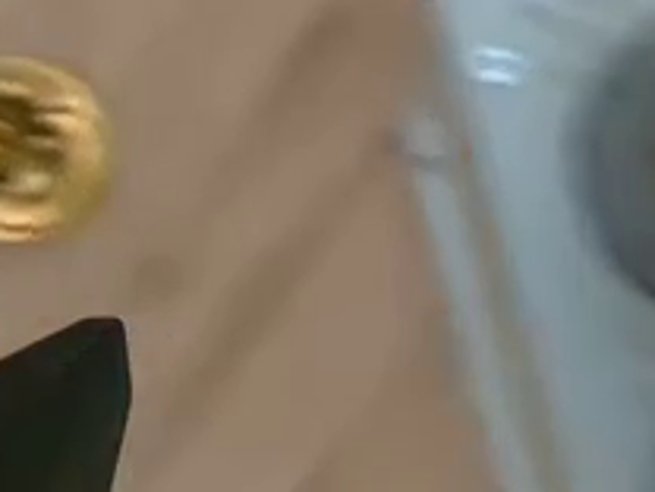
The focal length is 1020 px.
The z-distance from the camera to the spot at x=379, y=383 is 37.0 centimeters.
The estimated depth of the spot at x=250, y=20 from the camera is 38.2 centimeters.
From the viewpoint of this photo, the spot at x=615, y=323 is 23.7 centimeters away.
The spot at x=442, y=351 sits 37.1 centimeters from the camera.
The estimated depth of the spot at x=190, y=329 from the camera is 37.1 centimeters.
Measured point to point, the spot at x=174, y=298 and the spot at x=615, y=323 are 18.2 centimeters apart.
The distance of the spot at x=250, y=20 from the spot at x=190, y=329 is about 11.6 centimeters.
